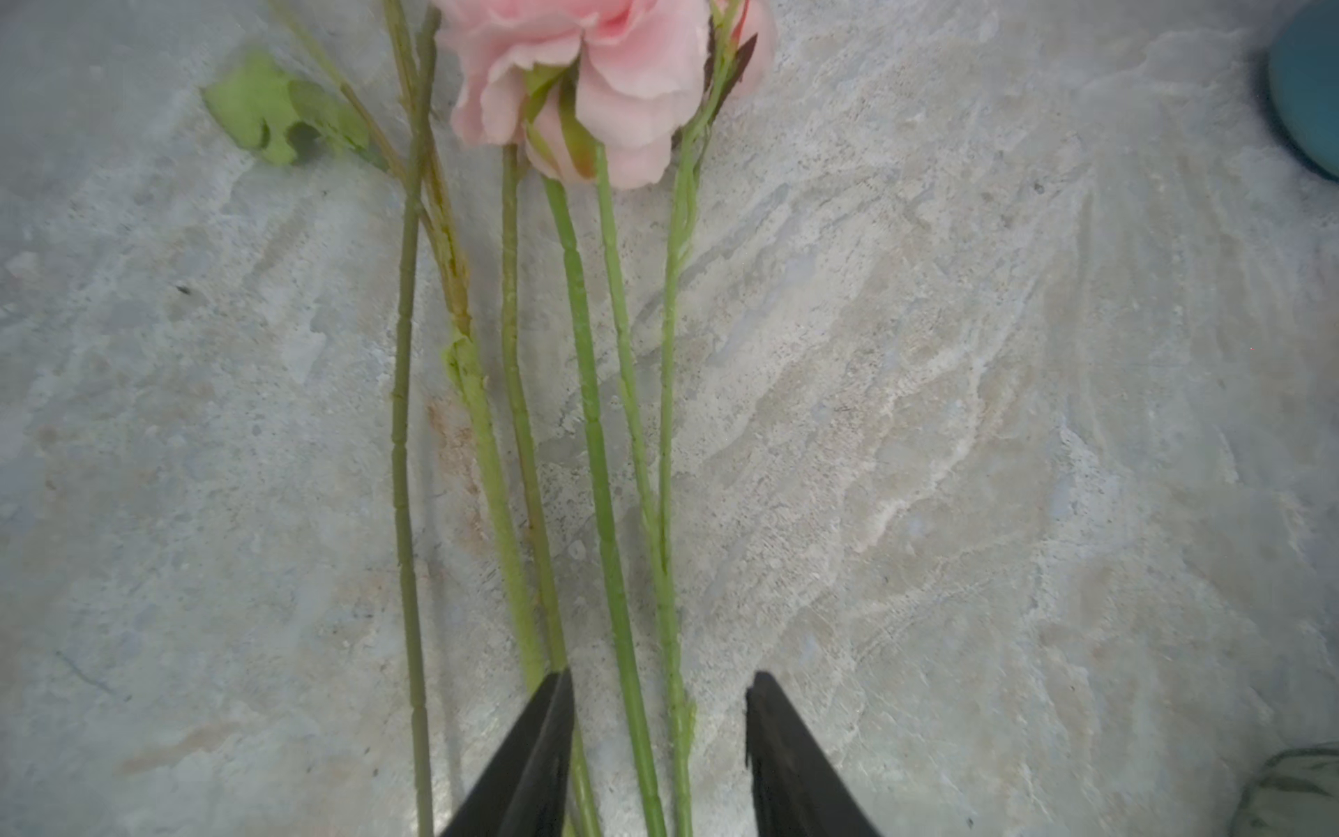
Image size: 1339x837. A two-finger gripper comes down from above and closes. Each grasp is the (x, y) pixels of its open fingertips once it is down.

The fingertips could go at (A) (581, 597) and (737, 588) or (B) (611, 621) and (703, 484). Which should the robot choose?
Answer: A

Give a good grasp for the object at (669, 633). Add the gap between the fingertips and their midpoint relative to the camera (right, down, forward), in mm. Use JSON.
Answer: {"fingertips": [[619, 593], [702, 587]], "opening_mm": 28, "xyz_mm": [1, 50, 156]}

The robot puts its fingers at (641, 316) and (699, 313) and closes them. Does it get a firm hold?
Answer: Yes

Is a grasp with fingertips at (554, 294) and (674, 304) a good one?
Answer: No

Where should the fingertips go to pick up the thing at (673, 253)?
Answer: [[623, 303], [713, 318]]

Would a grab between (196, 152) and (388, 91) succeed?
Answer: No

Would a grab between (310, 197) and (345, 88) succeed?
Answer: Yes

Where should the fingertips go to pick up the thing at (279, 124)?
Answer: [[289, 209], [302, 36]]

